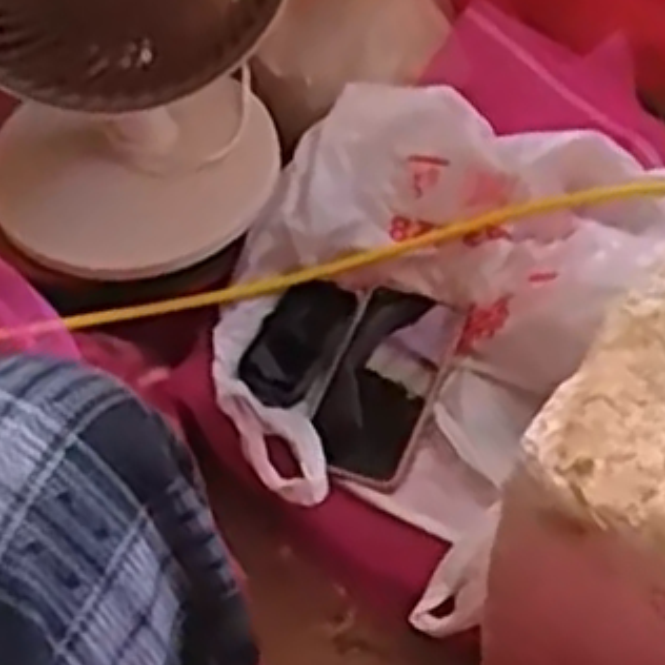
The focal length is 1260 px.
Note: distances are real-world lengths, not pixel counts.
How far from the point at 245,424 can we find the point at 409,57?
0.359 meters

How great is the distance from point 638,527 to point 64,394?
26.3 cm

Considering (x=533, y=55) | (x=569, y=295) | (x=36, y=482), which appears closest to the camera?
(x=36, y=482)

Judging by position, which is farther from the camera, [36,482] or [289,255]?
[289,255]

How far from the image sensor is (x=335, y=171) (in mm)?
954

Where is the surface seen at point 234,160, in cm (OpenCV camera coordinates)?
(-7.1, -12.5, 94.3)

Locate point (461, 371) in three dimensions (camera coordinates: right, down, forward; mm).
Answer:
(96, 29, 929)

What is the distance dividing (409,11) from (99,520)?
68.7cm

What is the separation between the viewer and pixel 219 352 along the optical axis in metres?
0.899

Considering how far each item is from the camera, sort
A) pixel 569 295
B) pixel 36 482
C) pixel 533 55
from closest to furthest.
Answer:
pixel 36 482, pixel 569 295, pixel 533 55

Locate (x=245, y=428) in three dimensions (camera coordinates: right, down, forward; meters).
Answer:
(-0.061, 0.067, 0.885)

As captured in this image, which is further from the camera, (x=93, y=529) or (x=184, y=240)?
(x=184, y=240)

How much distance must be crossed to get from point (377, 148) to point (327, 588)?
13.05 inches

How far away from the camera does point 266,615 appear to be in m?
0.870

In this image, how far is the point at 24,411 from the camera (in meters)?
0.440

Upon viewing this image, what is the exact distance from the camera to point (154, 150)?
94.6 cm

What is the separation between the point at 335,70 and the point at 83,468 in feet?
2.100

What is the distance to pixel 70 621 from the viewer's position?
0.416m

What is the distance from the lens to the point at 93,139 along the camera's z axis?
958 mm

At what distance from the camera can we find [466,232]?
3.147 feet

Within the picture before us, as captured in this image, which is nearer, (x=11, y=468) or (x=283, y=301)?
(x=11, y=468)

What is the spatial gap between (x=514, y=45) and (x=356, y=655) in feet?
1.586

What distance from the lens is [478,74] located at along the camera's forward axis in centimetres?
100.7
